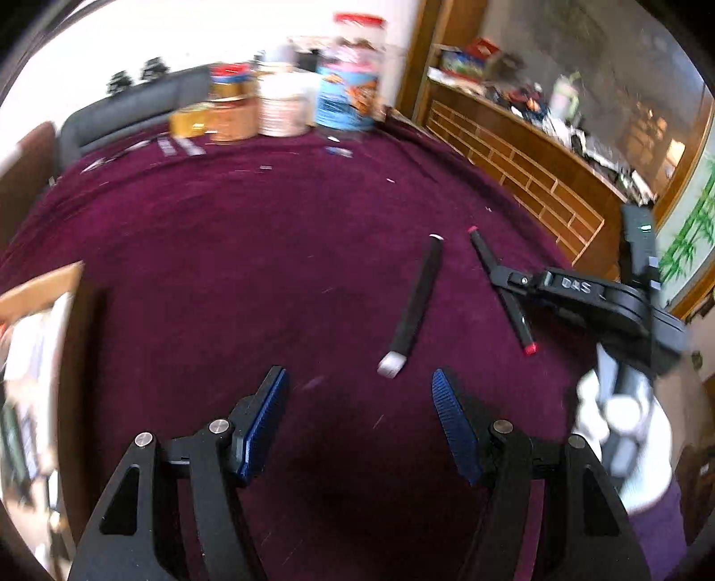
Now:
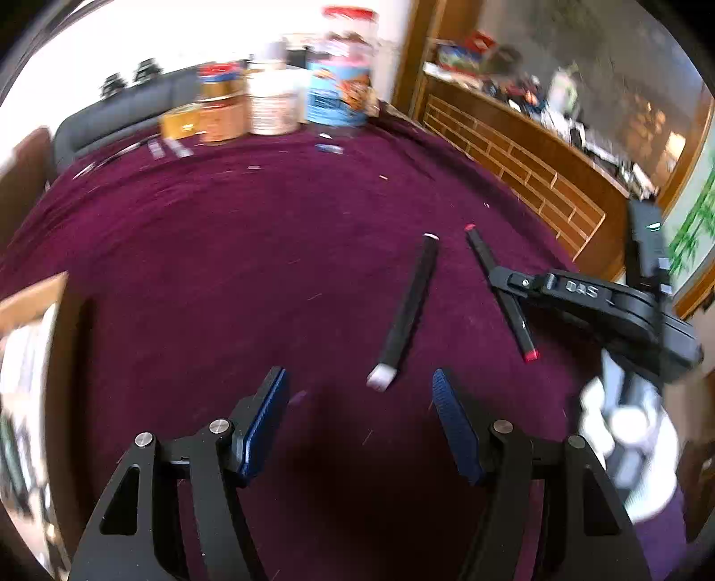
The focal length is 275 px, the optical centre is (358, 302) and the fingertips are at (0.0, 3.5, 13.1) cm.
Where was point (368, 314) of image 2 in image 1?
[376, 309]
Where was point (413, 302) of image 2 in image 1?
[419, 297]
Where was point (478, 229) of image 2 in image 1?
[480, 231]
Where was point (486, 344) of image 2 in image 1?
[487, 338]
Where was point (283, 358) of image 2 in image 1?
[292, 351]
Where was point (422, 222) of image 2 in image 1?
[427, 223]
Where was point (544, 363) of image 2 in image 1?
[543, 356]
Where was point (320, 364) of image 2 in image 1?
[330, 356]
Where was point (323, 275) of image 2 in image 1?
[332, 272]
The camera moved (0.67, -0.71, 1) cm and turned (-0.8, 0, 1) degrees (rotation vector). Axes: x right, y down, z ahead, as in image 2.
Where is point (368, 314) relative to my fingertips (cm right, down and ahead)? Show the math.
In image 1: (376, 309)
Lens distortion: small
Without the rotation = (376, 309) rotated by (0.8, 0, -1) degrees = (376, 305)
Shift in y = 305 - 314 = -9 px, too small to triangulate
Depth ≈ 19.4 cm
Right of the camera = (x - centre x) · depth / focal length = (368 - 358) · 19.4 / 275 = 0.7 cm
Down from the camera = (y - centre y) · depth / focal length = (314 - 302) · 19.4 / 275 = 0.8 cm
Offset = (right, down, depth) - fingertips = (0.7, 0.8, 19.4) - (0.0, 3.5, 13.1) = (0.7, -2.7, 6.3) cm
Would the fingertips close on that exact spot? no
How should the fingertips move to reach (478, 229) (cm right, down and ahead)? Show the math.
In image 1: (480, 231)
Lens distortion: small
Without the rotation = (480, 231) rotated by (0.8, 0, -1) degrees = (479, 225)
Shift in y = 225 - 229 = -4 px, too small to triangulate
Depth ≈ 28.2 cm
Right of the camera ≈ 13.6 cm
Down from the camera ≈ -8.3 cm
Offset = (right, down, depth) - fingertips = (13.6, -8.3, 28.2) - (0.0, 3.5, 13.1) = (13.6, -11.8, 15.1) cm
Would the fingertips close on that exact spot? no
